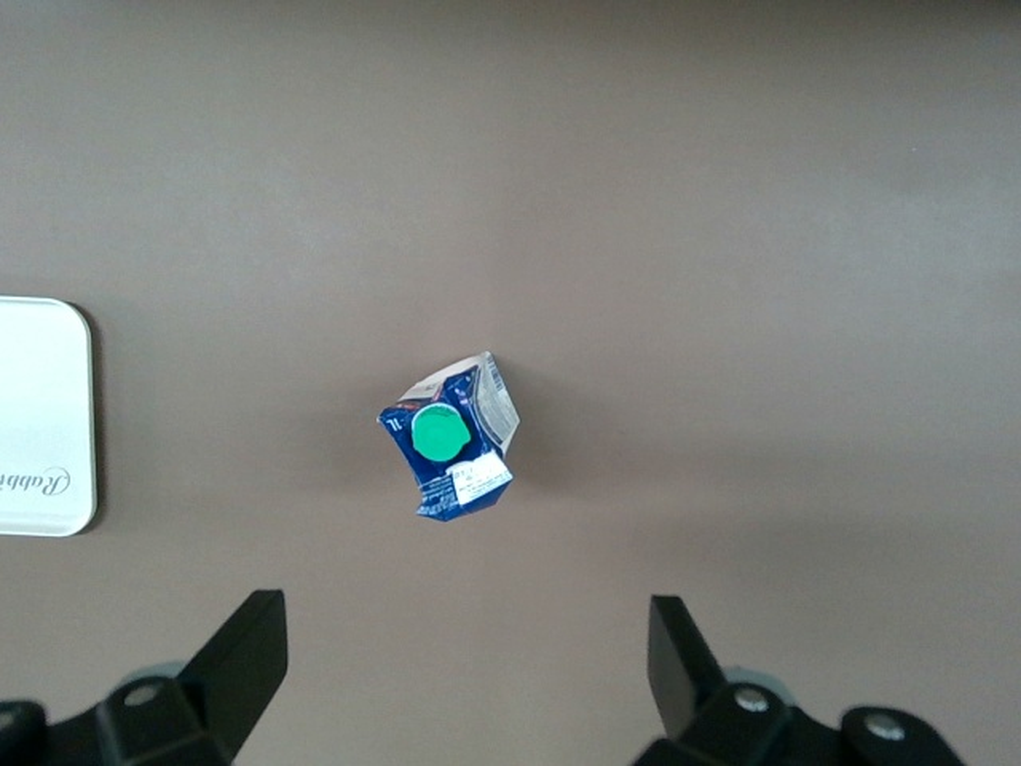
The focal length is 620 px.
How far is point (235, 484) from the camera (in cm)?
57.6
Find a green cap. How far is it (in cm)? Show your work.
Position in the image: (441, 434)
Endpoints: (418, 412), (459, 453)
Size in the image = √((459 − 418)² + (453 − 412)²) = 58 px
Real size ≈ 3.6 cm
Depth = focal length × real size / size in the image = 620 × 3.6 / 58 = 38.5 cm
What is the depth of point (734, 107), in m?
0.528
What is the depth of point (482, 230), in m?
0.544
